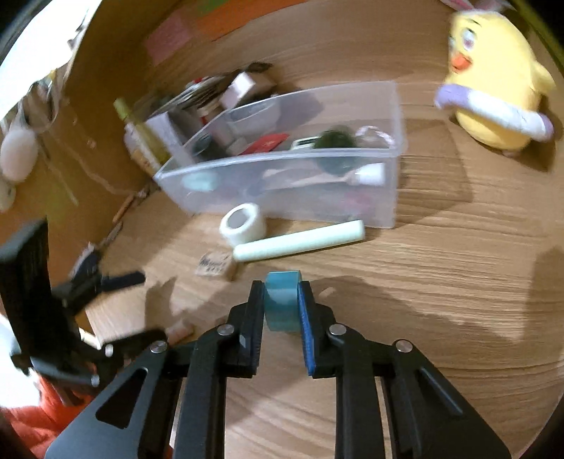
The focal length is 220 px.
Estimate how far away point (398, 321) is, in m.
0.112
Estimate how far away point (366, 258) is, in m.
0.148
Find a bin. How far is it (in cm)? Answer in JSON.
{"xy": [387, 197], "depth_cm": 13.1}
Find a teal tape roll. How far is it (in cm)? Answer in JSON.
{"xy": [282, 300], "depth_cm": 11.1}
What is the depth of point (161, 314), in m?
0.189
